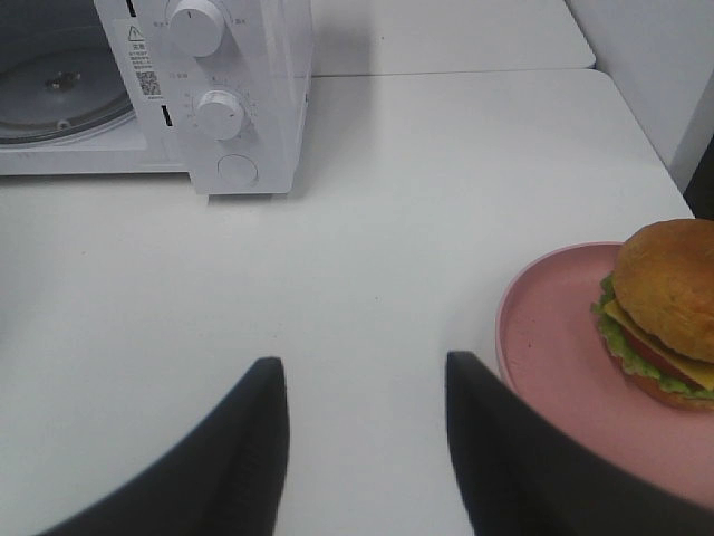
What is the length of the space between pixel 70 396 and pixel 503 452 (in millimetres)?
402

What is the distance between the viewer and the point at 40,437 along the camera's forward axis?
38.4 cm

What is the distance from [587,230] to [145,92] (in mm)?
391

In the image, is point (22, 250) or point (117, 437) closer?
point (117, 437)

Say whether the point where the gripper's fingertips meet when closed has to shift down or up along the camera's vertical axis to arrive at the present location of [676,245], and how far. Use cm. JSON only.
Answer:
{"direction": "up", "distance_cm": 3.3}

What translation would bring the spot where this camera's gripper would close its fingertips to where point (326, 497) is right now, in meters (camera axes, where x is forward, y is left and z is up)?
(0.228, 0.019, -0.123)

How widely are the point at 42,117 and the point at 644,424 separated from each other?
59.2 cm

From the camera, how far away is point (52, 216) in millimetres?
540

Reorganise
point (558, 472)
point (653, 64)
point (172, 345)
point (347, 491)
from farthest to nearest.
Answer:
point (653, 64)
point (172, 345)
point (347, 491)
point (558, 472)

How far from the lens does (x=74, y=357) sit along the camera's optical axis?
427 millimetres

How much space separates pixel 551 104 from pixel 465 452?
604 mm

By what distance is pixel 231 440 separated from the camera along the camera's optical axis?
0.275 feet

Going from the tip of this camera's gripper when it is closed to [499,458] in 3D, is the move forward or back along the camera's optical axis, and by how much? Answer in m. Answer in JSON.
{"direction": "back", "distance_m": 0.037}

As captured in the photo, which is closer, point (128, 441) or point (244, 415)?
point (244, 415)

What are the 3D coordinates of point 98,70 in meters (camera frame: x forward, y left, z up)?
(0.622, 0.285, 0.196)

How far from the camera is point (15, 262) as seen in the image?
0.499 metres

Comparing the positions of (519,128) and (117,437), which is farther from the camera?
(519,128)

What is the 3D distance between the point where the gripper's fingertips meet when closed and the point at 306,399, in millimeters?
287

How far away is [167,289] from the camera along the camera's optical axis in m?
0.470

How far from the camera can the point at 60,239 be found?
51.7 cm

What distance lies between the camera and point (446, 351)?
0.417 m

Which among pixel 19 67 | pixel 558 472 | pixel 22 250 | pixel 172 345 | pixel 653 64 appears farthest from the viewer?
pixel 19 67

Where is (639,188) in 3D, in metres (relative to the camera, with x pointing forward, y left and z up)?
(0.533, -0.268, 0.057)

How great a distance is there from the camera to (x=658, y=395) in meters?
0.375

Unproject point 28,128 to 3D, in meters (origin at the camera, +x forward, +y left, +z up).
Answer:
(0.550, 0.320, 0.116)

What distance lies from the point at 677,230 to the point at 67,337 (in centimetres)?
44.4

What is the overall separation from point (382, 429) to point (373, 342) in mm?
70
